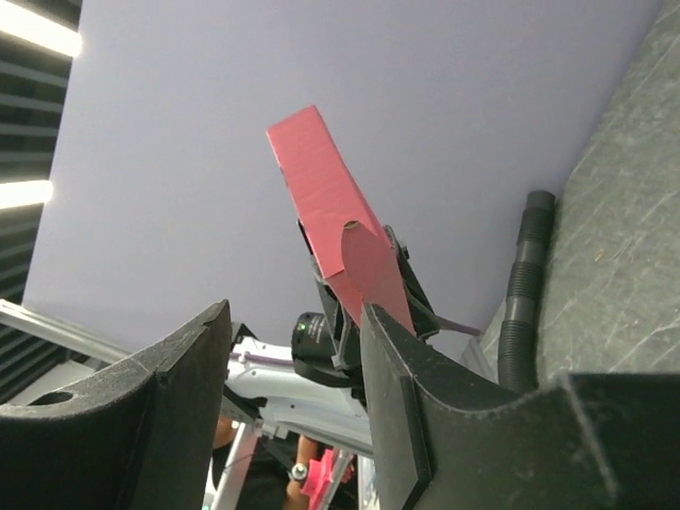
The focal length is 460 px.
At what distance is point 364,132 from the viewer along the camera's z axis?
0.781m

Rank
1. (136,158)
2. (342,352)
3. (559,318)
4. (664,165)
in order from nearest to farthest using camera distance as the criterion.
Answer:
(342,352) → (664,165) → (559,318) → (136,158)

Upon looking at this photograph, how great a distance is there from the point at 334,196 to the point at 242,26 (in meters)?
0.675

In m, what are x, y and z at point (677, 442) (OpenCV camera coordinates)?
(0.023, 0.013, 0.032)

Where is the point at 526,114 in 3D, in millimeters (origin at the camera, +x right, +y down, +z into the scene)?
(302, -230, 765)

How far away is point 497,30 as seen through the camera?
73.0cm

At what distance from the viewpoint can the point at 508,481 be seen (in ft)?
0.151

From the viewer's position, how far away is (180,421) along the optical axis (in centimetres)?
8.8

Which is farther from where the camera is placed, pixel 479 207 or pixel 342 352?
pixel 479 207

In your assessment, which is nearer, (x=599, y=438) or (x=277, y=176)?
(x=599, y=438)

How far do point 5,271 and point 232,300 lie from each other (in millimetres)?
3003

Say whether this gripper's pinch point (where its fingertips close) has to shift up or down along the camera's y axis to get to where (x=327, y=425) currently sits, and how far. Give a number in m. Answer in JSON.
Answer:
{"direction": "down", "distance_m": 0.209}

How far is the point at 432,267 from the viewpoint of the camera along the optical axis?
84.7cm

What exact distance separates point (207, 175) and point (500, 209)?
1.700ft

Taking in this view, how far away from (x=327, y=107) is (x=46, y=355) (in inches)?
160.69

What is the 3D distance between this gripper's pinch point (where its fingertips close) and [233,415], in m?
0.508

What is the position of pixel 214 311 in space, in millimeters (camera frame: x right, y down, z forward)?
(-35, 16, 126)

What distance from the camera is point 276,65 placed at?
29.68 inches

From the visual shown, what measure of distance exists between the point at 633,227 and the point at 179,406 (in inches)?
24.29

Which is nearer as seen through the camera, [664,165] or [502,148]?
[664,165]

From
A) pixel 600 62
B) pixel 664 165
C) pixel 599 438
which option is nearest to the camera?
pixel 599 438

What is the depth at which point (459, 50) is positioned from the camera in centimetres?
74.0

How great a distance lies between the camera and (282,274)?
0.861 metres

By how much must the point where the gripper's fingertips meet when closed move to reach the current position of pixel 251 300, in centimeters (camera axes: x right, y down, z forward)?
(-15.8, 6.9, 73.0)

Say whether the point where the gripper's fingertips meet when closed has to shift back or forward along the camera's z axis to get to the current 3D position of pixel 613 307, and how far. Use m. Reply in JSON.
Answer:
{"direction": "forward", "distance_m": 0.399}

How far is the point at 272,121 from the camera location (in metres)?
0.781

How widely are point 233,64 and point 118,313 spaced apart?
53.0 centimetres
